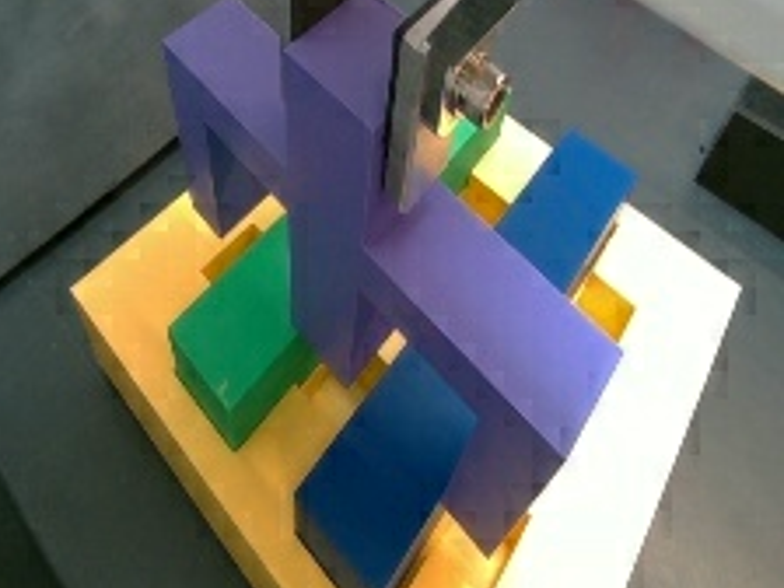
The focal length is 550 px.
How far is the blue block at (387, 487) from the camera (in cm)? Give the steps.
True size ~ 3.8 cm
Edges: (328, 456), (436, 513)
Size in pixels = sqrt((436 - 328)**2 + (513 - 456)**2) = 122 px
Distance = focal length * true size / size in pixels = 550 * 3.8 / 122 = 17.1 cm
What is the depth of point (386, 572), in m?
0.169
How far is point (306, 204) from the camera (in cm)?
16.2
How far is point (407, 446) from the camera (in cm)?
19.0
